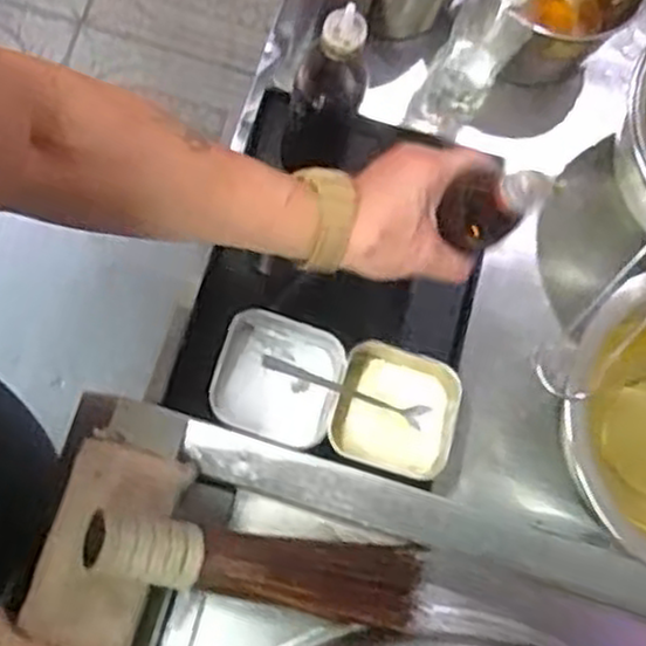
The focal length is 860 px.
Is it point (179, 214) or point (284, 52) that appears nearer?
point (179, 214)

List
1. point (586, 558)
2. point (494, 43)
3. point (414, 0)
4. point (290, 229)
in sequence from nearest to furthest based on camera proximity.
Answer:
point (290, 229) → point (586, 558) → point (494, 43) → point (414, 0)

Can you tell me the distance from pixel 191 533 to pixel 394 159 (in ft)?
1.06

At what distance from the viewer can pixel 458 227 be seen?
670 millimetres

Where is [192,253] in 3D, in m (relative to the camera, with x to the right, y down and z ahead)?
(-0.250, -0.134, 1.634)

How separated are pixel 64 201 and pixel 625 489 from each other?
1.814 feet

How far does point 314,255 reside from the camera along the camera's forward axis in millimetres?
627

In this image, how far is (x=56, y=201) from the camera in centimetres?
52.2

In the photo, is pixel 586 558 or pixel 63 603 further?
pixel 586 558

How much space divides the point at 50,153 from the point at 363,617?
0.44 m

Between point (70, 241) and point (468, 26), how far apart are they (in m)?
1.07

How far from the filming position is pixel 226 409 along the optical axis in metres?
0.77

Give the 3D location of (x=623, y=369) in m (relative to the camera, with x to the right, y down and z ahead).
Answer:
(0.281, 0.042, 0.853)

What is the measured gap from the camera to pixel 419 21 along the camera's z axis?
94.2 cm

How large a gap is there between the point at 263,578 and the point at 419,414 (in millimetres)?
209

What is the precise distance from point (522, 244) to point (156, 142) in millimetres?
434

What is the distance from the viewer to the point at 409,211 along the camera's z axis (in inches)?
25.33

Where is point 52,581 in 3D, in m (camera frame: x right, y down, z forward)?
(-0.208, 0.198, 0.655)

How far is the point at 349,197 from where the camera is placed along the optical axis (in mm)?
622

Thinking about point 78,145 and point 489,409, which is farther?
point 489,409

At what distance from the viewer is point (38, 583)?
2.146 ft

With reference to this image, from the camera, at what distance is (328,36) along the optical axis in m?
0.65

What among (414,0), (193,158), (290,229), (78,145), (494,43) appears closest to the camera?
(78,145)
